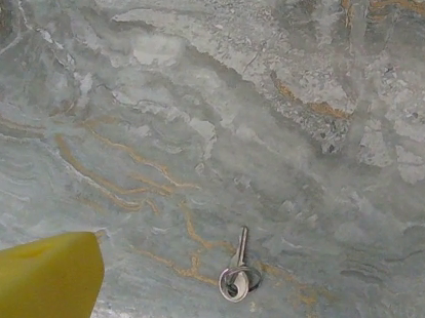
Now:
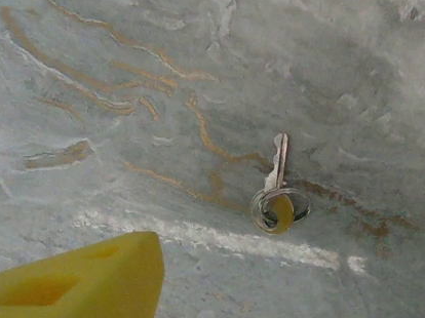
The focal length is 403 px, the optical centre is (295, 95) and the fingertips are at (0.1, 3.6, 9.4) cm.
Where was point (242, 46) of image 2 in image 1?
[219, 166]
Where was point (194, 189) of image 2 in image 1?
[179, 266]
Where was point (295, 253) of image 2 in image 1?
[249, 317]
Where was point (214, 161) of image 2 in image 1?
[195, 246]
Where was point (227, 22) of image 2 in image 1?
[210, 149]
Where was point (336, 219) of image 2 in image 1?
[279, 290]
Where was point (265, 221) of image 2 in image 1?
[229, 291]
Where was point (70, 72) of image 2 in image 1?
[99, 179]
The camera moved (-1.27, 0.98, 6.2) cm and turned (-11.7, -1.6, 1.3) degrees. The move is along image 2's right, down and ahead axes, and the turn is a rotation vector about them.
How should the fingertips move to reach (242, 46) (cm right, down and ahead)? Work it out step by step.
Match in image 1: (219, 166)
Lens distortion: small
With the camera's turn undone = (219, 166) rotated by (11.7, 1.6, -1.3) degrees = (232, 84)
Parallax in y = 84 − 46 = 38 px
Pixels from centre = 84 − 95 = -11 px
Depth = (focal length × move down − pixels from centre × move ahead) ÷ parallax = (403 × 0.98 − (-11) × 6.2) ÷ 38 = (394.94 − (-68.2)) ÷ 38 = 463.14 ÷ 38 = 12.2 cm
Right of the camera = (x − centre x) × depth ÷ focal length = (242 − 295) × 12.2 ÷ 403 = -1.6 cm
Down from the camera = (y − centre y) × depth ÷ focal length = (46 − 95) × 12.2 ÷ 403 = -1.5 cm
Offset = (right, down, depth) − fingertips = (-1.6, -1.5, 12.2) − (0.1, 3.6, 9.4) = (-1.7, -5.1, 2.8) cm
Is that point where the fingertips would close? no
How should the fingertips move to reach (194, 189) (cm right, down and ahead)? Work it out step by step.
Match in image 1: (179, 266)
Lens distortion: small, but the shift is too small to rely on once the turn is undone
Estimated depth ≈ 12.4 cm
Right of the camera = (x − centre x) × depth ÷ focal length = (194 − 295) × 12.4 ÷ 403 = -3.1 cm
Down from the camera = (y − centre y) × depth ÷ focal length = (189 − 95) × 12.4 ÷ 403 = 2.9 cm
Offset = (right, down, depth) − fingertips = (-3.1, 2.9, 12.4) − (0.1, 3.6, 9.4) = (-3.2, -0.7, 3.0) cm
Is that point where the fingertips would close? no
